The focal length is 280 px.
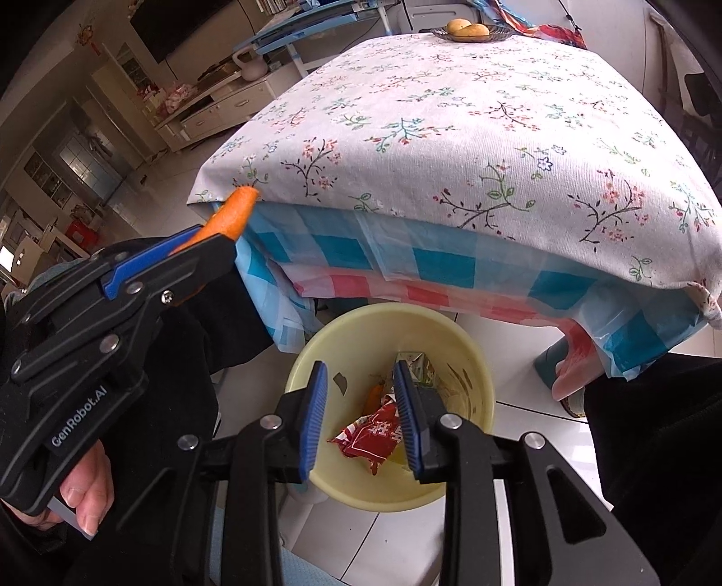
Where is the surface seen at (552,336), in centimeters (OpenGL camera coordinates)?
(36.2, -6.4, -43.5)

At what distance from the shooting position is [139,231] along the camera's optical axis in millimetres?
1530

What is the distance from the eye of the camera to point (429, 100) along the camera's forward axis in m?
0.174

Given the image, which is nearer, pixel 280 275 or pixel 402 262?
pixel 402 262

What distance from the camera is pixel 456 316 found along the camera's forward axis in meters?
0.526

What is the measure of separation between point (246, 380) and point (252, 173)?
1.655 feet

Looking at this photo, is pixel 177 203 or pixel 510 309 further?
pixel 177 203

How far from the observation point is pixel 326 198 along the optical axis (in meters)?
0.195

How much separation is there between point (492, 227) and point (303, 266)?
25.2 cm

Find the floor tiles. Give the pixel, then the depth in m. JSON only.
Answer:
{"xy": [518, 408], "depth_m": 0.408}

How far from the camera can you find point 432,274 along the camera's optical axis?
25.7cm

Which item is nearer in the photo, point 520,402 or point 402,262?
point 402,262

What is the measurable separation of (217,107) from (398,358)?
6.658ft

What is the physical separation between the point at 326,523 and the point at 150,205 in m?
2.431

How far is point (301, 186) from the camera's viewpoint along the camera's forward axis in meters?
0.198

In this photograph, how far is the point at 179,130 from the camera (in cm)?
171.0

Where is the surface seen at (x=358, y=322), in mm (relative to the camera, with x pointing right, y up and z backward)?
(-3, -22, -309)

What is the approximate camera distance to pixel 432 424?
0.077 meters
